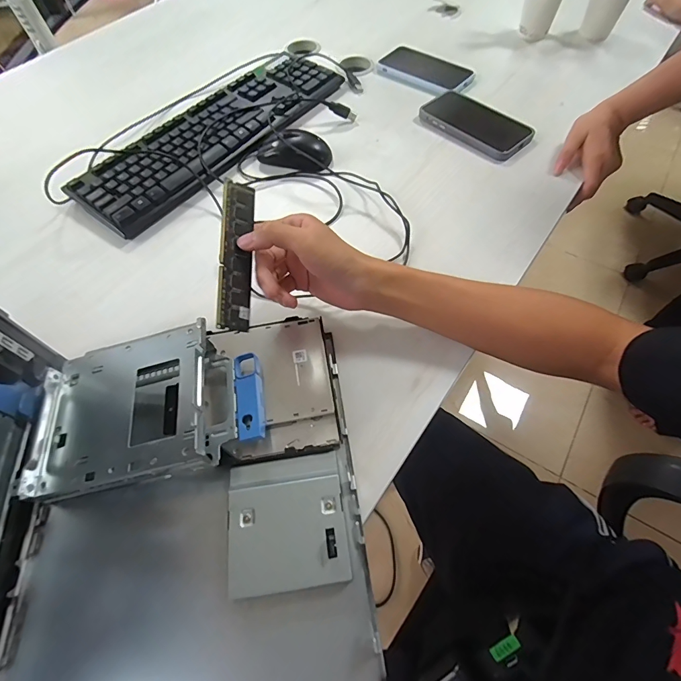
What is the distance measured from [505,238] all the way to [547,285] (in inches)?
41.62

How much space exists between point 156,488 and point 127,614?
9.0cm

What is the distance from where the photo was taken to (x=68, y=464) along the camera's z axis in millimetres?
310

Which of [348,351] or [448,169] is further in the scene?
[448,169]

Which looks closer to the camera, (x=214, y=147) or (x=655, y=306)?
(x=214, y=147)

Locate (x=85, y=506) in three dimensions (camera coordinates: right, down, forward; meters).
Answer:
(-0.220, 0.143, 0.328)

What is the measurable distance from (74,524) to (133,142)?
49.7 centimetres

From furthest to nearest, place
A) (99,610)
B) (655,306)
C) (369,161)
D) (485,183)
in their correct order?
1. (655,306)
2. (369,161)
3. (485,183)
4. (99,610)

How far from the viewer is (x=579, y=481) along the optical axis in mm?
985

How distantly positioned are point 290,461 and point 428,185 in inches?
15.81

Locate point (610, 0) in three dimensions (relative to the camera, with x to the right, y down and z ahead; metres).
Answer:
(0.455, -0.573, 0.641)

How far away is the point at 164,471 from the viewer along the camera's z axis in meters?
0.299

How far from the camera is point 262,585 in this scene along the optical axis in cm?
28.2

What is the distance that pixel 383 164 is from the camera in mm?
555

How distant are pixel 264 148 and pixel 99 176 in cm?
22.4

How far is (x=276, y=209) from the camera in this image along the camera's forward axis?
515 millimetres

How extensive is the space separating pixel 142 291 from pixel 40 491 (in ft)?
0.763

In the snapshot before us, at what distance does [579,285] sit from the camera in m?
1.367

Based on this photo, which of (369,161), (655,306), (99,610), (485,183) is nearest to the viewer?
(99,610)

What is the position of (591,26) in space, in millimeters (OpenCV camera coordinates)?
(450, -563, 683)

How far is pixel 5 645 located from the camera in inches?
10.83

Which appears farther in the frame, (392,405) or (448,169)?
(448,169)

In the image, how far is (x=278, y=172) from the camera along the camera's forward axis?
53.9 cm
